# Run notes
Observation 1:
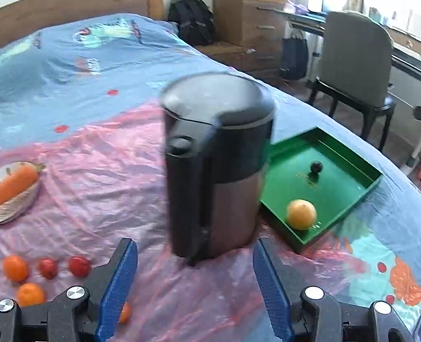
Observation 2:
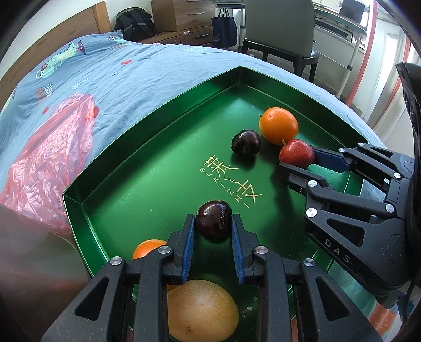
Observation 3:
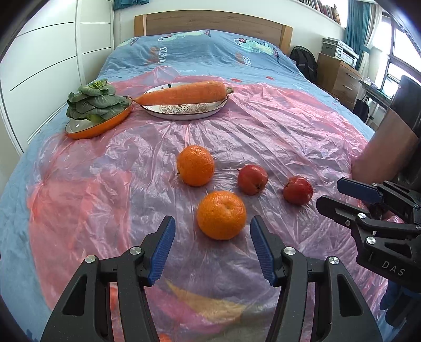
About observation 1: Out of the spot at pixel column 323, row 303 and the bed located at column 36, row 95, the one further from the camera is the bed located at column 36, row 95.
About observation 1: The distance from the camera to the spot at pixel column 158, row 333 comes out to 10 inches.
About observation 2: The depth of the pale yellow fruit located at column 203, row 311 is 3 inches.
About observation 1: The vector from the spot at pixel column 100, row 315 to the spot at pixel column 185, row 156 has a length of 5 inches.
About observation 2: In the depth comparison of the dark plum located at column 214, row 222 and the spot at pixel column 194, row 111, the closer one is the dark plum located at column 214, row 222.
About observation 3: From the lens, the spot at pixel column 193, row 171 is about 7 inches away.
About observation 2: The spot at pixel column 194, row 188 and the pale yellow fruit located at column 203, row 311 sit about 4 inches from each other.
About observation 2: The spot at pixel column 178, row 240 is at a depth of 3 inches.
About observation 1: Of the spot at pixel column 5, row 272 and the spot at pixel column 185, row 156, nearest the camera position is the spot at pixel column 185, row 156.
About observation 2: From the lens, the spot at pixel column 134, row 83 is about 10 inches away.
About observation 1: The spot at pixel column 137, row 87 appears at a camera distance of 33 inches.
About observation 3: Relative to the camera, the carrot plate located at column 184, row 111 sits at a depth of 11 inches.
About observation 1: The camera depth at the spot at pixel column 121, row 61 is 42 inches.
